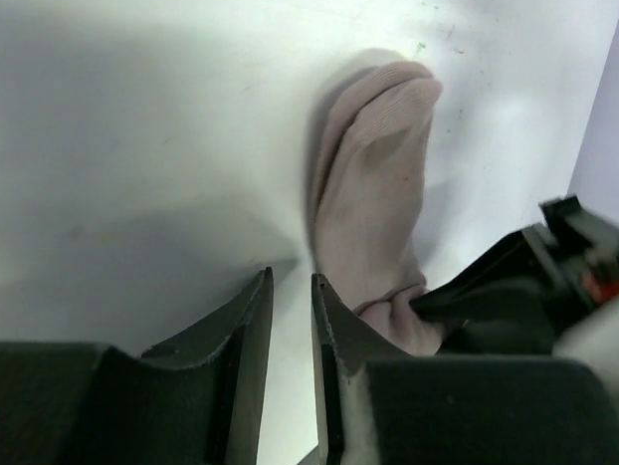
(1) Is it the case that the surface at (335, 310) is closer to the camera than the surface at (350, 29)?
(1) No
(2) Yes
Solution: 2
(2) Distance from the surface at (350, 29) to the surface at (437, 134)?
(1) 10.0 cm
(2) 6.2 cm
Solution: 1
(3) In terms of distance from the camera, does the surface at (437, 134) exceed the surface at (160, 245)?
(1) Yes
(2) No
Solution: 1
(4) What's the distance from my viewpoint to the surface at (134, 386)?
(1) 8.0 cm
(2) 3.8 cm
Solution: 2
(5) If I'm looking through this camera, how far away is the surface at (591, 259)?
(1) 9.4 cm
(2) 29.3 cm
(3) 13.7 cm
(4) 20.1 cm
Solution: 3
